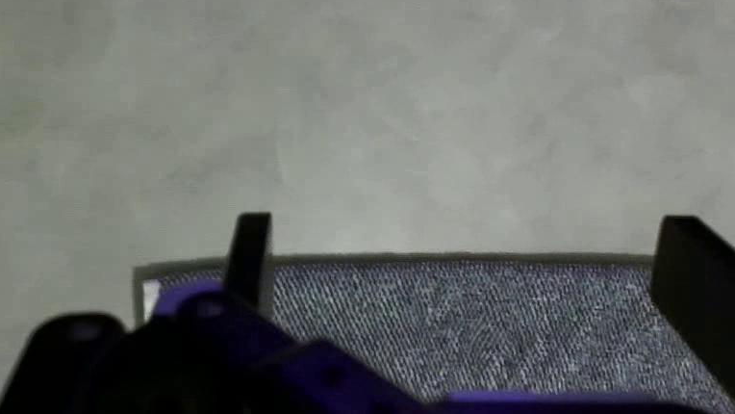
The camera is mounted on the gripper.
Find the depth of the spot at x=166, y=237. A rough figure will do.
39 cm or so.

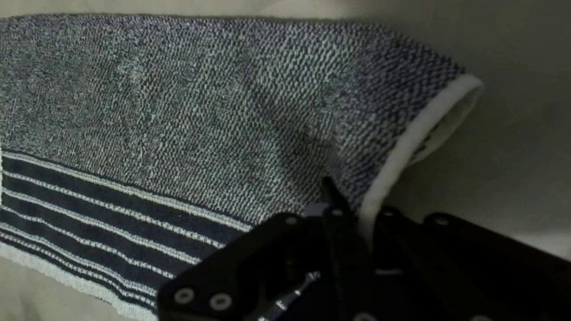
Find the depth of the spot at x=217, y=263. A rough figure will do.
10 cm or so.

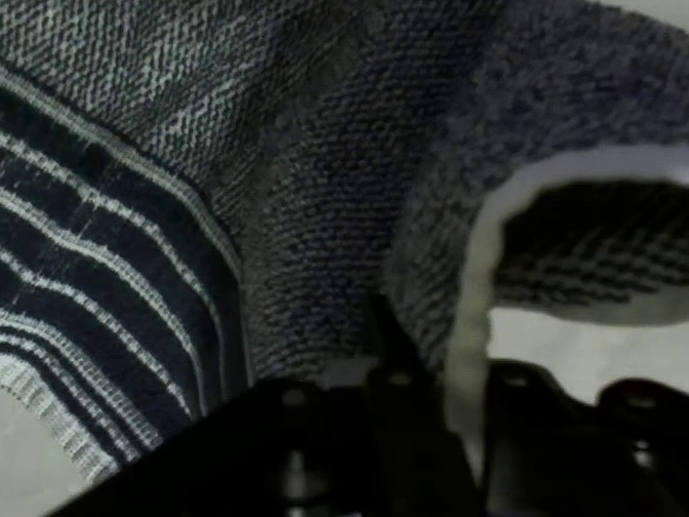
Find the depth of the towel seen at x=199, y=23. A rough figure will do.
26 cm or so.

